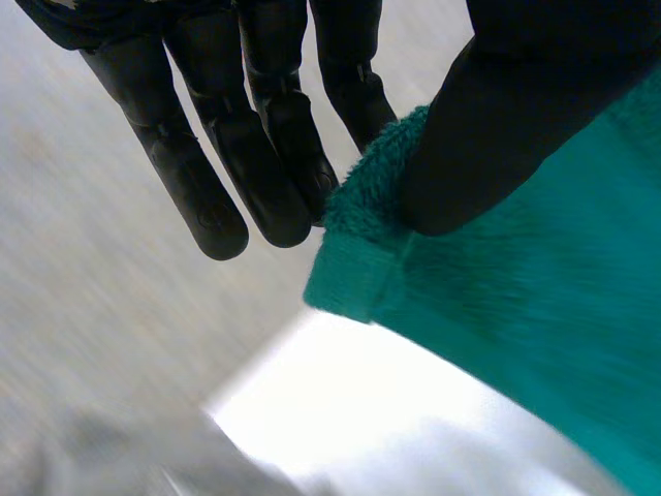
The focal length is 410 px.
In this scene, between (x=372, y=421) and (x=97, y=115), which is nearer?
(x=372, y=421)

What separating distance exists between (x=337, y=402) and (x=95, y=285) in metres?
0.352

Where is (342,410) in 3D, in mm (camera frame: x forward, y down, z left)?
(392, 155, -11)

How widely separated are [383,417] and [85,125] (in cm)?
49.9

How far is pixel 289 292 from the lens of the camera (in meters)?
0.620

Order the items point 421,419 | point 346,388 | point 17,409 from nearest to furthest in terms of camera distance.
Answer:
point 421,419, point 346,388, point 17,409

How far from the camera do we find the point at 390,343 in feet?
1.421

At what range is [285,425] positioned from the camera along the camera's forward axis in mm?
436

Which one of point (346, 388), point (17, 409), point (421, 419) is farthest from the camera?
point (17, 409)

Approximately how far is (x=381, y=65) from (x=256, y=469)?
606mm

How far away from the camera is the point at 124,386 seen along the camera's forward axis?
0.545m

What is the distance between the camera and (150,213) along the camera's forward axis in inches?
21.46

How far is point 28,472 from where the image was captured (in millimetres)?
511

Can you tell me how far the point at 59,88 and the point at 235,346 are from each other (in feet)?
1.339

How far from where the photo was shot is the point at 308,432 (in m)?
0.399

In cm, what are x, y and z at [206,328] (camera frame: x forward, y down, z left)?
(57.9, 11.0, 17.9)

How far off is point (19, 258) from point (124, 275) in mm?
119

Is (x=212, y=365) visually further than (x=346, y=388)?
Yes

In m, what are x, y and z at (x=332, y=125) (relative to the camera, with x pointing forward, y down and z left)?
(0.631, -0.196, -0.001)

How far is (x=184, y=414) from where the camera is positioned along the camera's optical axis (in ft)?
1.884

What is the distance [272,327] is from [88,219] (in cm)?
28.8

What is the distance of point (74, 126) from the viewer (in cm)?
50.9

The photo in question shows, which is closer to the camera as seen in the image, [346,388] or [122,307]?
[346,388]
